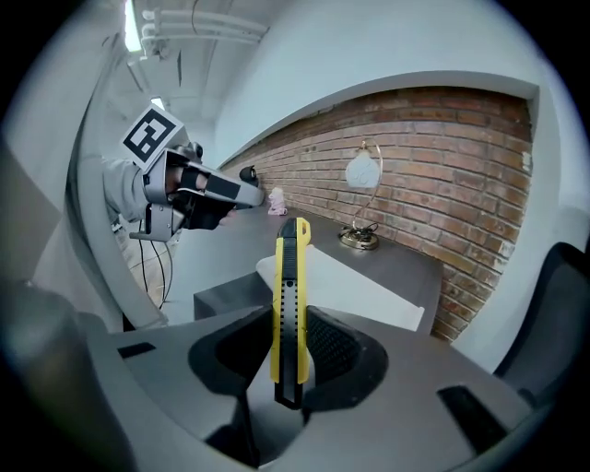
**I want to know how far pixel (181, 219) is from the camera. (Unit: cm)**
Measured from the camera, pixel (181, 219) is 14.7 cm away.

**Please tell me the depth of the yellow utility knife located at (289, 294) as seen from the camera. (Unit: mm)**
The yellow utility knife located at (289, 294) is at a depth of 108 mm.

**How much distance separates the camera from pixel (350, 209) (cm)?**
Pixel (350, 209) sits 71.5 cm from the camera.

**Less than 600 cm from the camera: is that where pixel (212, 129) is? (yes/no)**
Yes

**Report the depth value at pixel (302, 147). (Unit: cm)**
In this image, the depth of pixel (302, 147) is roughly 89.6 cm.

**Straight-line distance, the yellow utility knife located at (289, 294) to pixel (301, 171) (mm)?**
The direct distance between the yellow utility knife located at (289, 294) and pixel (301, 171) works out to 1019 mm.

